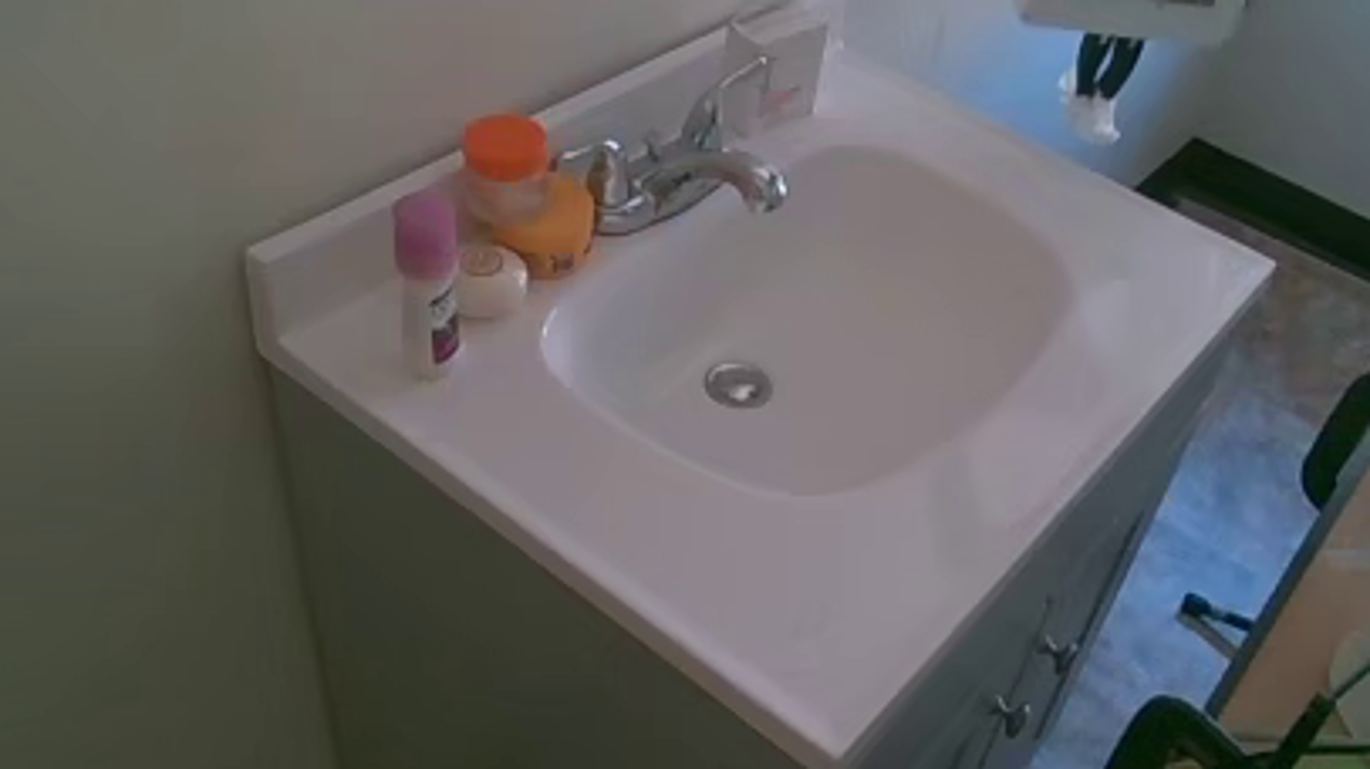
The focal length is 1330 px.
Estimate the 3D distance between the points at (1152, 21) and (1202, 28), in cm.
4.7
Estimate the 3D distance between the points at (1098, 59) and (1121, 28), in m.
0.038
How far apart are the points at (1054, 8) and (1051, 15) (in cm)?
0.7
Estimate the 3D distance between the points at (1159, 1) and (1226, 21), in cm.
6.7
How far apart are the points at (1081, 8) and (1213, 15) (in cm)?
11.8
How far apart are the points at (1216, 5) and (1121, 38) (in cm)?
8.3
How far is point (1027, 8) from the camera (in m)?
1.148
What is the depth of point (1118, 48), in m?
1.190
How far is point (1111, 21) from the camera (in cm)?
116.2
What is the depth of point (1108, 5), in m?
1.150
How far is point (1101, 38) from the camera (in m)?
1.182
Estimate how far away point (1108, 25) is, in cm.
116.4
